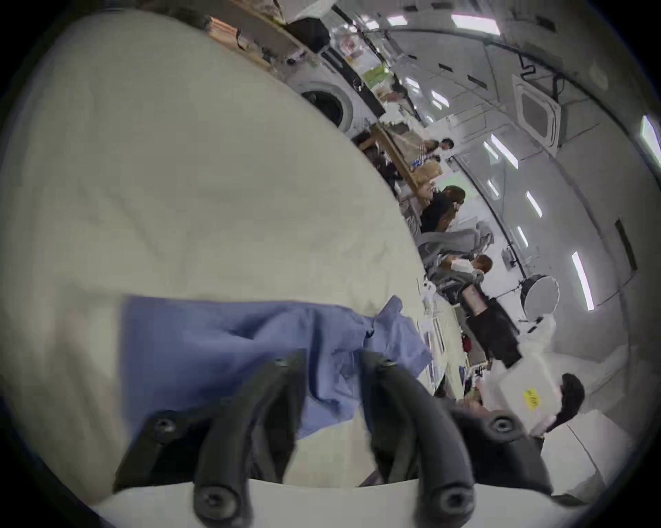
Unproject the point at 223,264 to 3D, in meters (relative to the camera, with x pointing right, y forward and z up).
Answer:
(-0.090, 0.150, 0.000)

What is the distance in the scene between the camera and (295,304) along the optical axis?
0.190 metres

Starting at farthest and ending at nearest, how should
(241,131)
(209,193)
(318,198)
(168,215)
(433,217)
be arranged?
(433,217) > (318,198) > (241,131) > (209,193) > (168,215)

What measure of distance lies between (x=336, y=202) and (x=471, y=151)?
8841 mm

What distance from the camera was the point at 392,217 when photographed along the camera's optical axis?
79.2cm

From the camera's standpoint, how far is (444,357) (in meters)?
0.716

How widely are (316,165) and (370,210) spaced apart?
23.5cm

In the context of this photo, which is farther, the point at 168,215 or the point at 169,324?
the point at 168,215

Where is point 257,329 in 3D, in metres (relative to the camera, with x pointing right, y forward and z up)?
(-0.058, 0.145, -0.052)

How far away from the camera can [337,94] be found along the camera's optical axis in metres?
0.860

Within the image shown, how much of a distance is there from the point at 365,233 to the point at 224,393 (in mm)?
402

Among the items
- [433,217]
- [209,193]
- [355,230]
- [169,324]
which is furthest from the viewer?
[433,217]

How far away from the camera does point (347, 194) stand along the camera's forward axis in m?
0.454

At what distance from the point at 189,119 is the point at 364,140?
4.443ft

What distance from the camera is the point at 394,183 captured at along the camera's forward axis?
3.927m

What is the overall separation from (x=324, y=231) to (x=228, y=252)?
0.551 ft

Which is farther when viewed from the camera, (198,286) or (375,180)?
(375,180)

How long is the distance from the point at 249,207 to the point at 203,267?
3.55 inches

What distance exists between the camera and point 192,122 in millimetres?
156

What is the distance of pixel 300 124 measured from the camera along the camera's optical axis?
1.392ft

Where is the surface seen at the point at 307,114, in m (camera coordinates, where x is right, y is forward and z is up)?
(-0.078, 0.529, 0.503)

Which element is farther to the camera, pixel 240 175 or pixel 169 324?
pixel 240 175

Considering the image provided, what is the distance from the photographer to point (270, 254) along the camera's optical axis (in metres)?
0.197
